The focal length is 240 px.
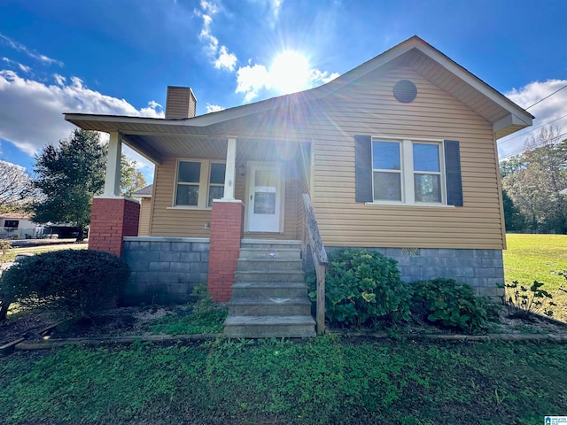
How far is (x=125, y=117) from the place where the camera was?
4.44 metres

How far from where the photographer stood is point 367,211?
5043 millimetres

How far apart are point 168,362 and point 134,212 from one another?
137 inches

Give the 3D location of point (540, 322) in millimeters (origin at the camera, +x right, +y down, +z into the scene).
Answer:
(4323, 1853, 4012)

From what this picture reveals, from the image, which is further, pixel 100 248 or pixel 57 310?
pixel 100 248

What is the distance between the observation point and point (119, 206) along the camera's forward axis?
180 inches

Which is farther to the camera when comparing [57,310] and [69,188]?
[69,188]

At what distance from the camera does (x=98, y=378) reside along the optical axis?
227cm

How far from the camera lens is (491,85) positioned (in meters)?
4.82

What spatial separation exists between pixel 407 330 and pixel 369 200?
2.56 m

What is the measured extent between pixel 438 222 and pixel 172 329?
5333 mm

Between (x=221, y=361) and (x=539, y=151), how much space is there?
127ft

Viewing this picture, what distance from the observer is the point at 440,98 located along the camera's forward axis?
5371 millimetres

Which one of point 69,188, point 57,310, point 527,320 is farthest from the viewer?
point 69,188

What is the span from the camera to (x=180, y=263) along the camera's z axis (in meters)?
4.58

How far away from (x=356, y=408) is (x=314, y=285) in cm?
179

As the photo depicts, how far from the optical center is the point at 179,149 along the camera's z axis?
6.20m

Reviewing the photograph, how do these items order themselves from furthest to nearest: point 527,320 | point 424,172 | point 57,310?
point 424,172 → point 527,320 → point 57,310

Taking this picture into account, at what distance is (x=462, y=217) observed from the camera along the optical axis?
5.14 m

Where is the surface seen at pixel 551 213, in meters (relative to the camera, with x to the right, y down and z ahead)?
(25.16, 0.12, 22.42)

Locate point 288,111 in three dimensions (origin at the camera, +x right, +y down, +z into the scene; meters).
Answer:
(0.10, -2.13, 5.01)

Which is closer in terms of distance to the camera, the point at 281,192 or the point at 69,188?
the point at 281,192

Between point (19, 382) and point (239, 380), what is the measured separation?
6.76 ft
